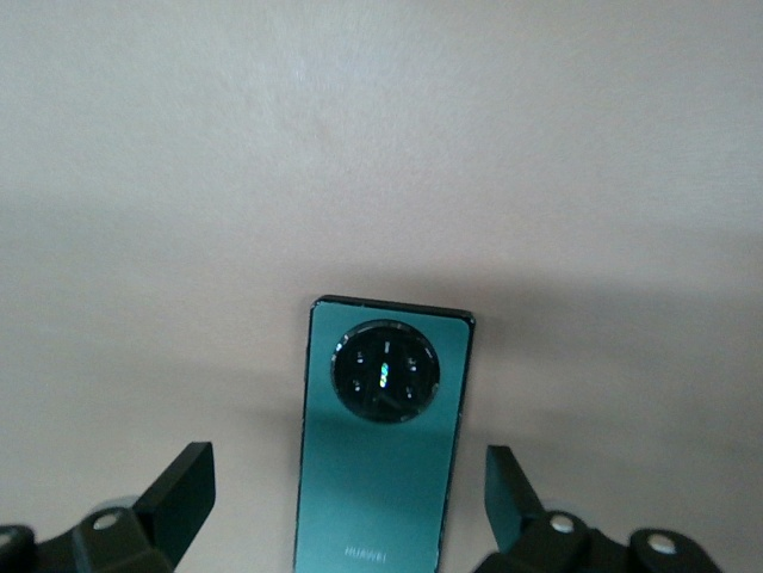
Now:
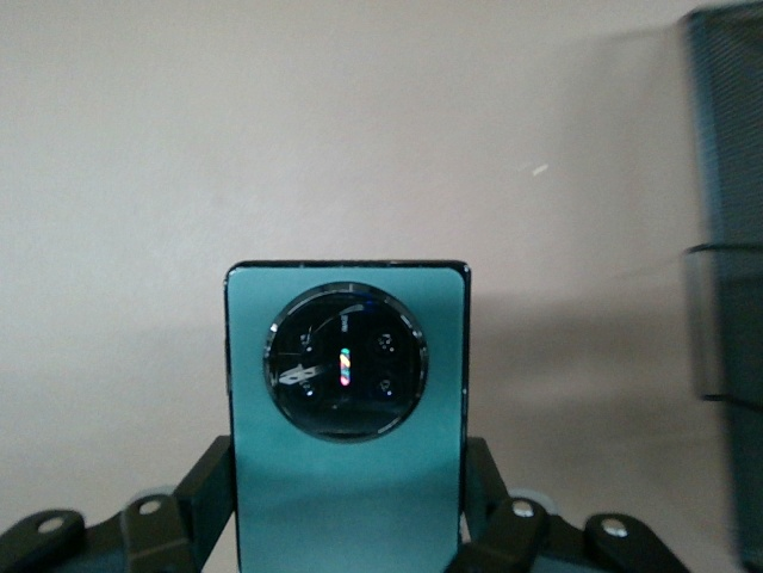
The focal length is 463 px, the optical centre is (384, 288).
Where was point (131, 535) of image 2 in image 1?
on the gripper
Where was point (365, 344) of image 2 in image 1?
moved
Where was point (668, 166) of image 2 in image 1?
out of view
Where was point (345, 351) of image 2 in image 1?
moved
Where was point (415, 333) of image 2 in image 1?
moved
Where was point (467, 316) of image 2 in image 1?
moved
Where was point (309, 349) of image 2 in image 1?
moved
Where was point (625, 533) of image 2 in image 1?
on the gripper
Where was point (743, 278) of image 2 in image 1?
out of view
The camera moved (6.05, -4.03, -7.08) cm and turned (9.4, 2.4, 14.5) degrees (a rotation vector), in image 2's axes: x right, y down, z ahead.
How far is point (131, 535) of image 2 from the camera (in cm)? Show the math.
Match in image 1: it moves with the camera, so can't triangulate
Depth: about 10.1 cm
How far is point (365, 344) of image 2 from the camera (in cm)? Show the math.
Match in image 1: it moved, so can't triangulate
Depth: about 13.1 cm
